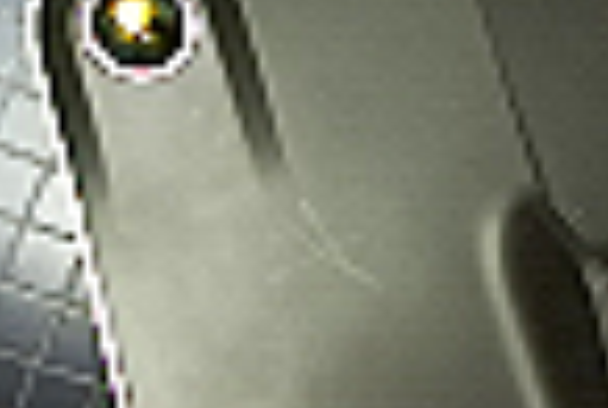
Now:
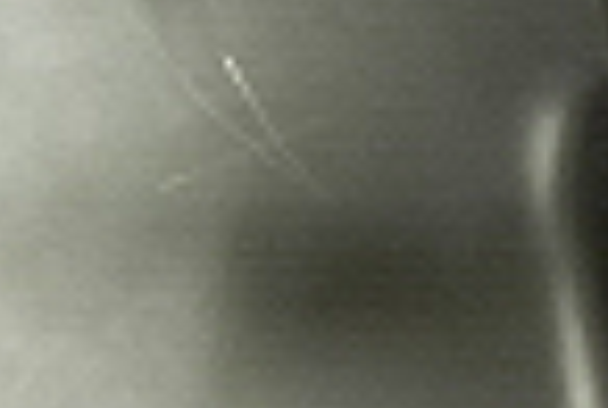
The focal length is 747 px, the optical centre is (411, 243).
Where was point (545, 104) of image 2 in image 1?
[490, 213]
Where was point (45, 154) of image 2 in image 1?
[208, 264]
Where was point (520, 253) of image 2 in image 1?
[485, 306]
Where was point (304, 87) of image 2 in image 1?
[347, 217]
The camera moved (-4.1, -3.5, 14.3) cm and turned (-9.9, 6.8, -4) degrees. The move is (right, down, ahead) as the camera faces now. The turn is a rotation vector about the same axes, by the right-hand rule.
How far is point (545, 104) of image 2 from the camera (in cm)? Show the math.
Same point in image 1: (490, 213)
Lens distortion: small
With the camera's turn undone = (490, 213) rotated by (9.9, -6.8, 4) degrees = (408, 85)
Disparity in x = 408 − 545 = -137 px
Pixels from centre = 408 − 411 = -3 px
Depth = (focal length × move right − pixels from centre × move ahead) ÷ disparity = (747 × (-4.1) − (-3) × 14.3) ÷ (-137) = (-3062.7 − (-42.9)) ÷ (-137) = -3019.8 ÷ (-137) = 22.0 cm
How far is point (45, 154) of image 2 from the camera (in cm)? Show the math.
Same point in image 1: (208, 264)
Lens distortion: small
With the camera's turn undone = (208, 264) rotated by (9.9, -6.8, 4) degrees = (109, 114)
Disparity in x = 109 − 45 = 64 px
Pixels from centre = 109 − 411 = -302 px
Depth = (focal length × move right − pixels from centre × move ahead) ÷ disparity = (747 × (-4.1) − (-302) × 14.3) ÷ 64 = (-3062.7 − (-4318.6)) ÷ 64 = 1255.9 ÷ 64 = 19.6 cm
